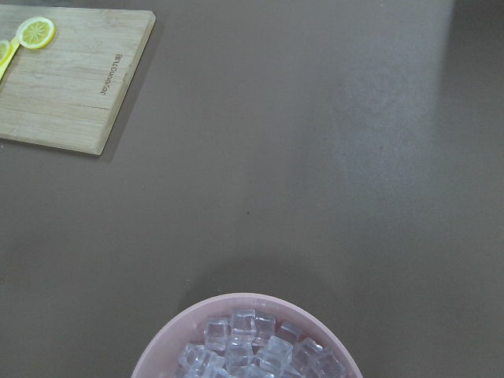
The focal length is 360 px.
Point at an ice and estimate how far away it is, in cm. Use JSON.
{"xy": [216, 334], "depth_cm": 33.8}
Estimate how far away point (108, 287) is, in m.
0.440
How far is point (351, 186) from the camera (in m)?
0.420
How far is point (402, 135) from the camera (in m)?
0.427
